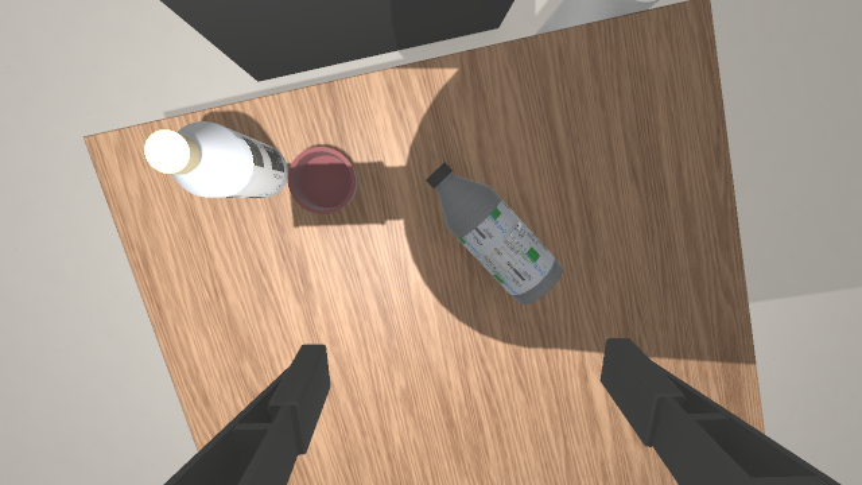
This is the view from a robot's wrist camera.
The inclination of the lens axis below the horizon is 82°.
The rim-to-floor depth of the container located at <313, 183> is 2.7 cm.
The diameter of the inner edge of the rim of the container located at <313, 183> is 6.4 cm.
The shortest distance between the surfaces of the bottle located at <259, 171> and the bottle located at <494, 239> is 15.9 cm.
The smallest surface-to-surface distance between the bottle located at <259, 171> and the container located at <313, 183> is 0.9 cm.
